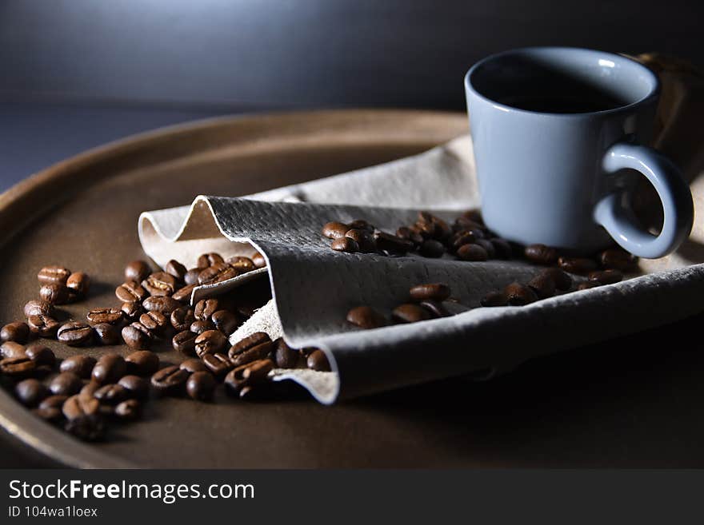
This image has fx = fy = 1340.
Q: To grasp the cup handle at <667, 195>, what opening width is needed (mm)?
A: Looks like 31 millimetres.
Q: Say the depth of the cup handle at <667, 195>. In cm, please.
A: Around 41.0 centimetres.
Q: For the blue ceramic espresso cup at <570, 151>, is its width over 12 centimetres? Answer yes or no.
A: no
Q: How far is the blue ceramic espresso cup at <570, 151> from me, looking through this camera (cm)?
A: Maybe 42.4 centimetres.
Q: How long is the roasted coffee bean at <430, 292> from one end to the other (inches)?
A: 0.5 inches end to end.
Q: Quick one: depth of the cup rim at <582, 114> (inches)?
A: It's 16.4 inches away.
